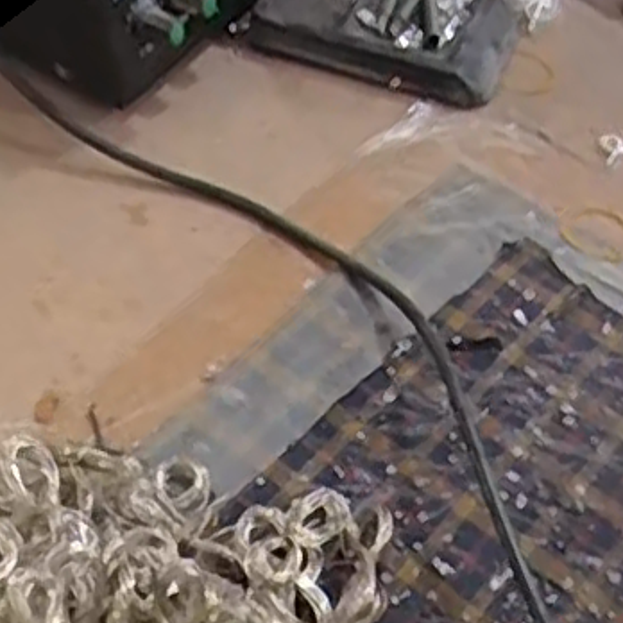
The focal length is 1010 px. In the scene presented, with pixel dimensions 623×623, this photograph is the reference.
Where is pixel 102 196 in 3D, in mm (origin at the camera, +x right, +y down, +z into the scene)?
(-81, -43, 413)

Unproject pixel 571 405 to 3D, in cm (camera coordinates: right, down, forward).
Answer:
(9.1, 3.3, 34.8)

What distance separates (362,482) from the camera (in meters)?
0.329

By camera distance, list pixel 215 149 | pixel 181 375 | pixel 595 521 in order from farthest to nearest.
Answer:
pixel 215 149, pixel 181 375, pixel 595 521

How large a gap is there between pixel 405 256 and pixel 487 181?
2.23 inches

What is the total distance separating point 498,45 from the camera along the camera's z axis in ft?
1.513

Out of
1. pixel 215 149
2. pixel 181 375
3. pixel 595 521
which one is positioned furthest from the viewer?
pixel 215 149

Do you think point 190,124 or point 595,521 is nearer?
point 595,521

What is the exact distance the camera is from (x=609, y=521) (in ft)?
1.050

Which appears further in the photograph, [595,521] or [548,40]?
[548,40]

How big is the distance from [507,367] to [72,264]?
16.7cm

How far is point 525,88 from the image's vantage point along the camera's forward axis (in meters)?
0.456

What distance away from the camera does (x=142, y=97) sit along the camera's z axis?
0.446m

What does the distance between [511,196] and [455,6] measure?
10.1 cm

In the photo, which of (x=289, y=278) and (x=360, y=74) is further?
(x=360, y=74)

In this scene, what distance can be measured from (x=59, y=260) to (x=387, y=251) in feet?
0.405

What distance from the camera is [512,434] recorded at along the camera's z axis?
1.113ft

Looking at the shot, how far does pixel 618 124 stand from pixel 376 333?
0.519ft

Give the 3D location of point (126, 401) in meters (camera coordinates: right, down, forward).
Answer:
(-0.064, 0.032, 0.352)

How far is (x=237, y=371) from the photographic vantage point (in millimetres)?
353

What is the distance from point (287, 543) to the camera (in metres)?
0.301

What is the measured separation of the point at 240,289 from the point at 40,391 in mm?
82

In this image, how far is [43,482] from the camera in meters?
0.298
